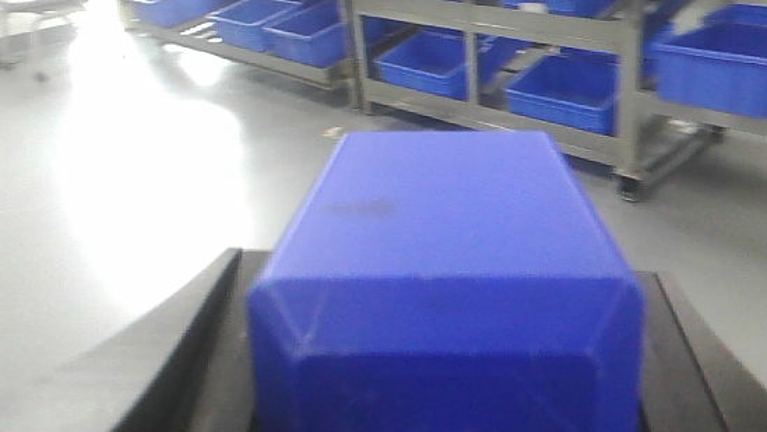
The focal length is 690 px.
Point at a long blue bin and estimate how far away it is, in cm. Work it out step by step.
Pixel: (444, 302)
Edge pixels: (250, 328), (643, 328)
Span in pixels = 643 − 250 = 393 px
Actual span ≈ 4.4 cm
Depth = focal length × actual span ÷ span in pixels = 690 × 4.4 ÷ 393 = 7.7 cm
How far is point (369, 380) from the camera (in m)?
0.073
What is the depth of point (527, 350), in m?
0.071
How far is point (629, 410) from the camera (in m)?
0.078
